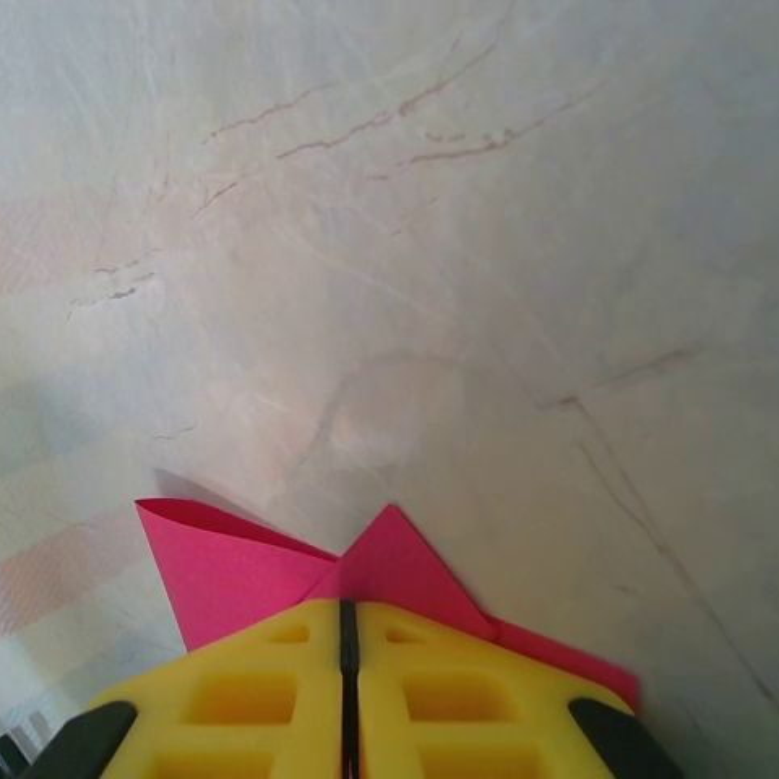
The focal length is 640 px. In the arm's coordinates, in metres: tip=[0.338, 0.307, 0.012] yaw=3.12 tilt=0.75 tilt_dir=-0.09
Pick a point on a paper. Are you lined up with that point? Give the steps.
Paper: at (231, 572)
Going straight down, the gripper lands at: (359, 625)
Error right in the picture ≈ -0.028 m
Error up in the picture ≈ -0.004 m
Picture right, in the arm's axes = (cos(yaw), sin(yaw)) = (cos(3.12), sin(3.12)) = (-1.000, 0.022)
Picture up, in the arm's axes = (-sin(yaw), cos(yaw)) = (-0.022, -1.000)
Move = error right · picture right + error up · picture up = -0.028 · (-1.000, 0.022) + (-0.004) · (-0.022, -1.000) = (0.028, 0.003) m
Target = tip + move = (0.338, 0.307) + (0.028, 0.003) = (0.366, 0.310) m
Distance to move = √(0.028² + 0.003²) = 0.028 m
Lined up (within 0.02 m)? 0.028 ≥ 0.02, so no
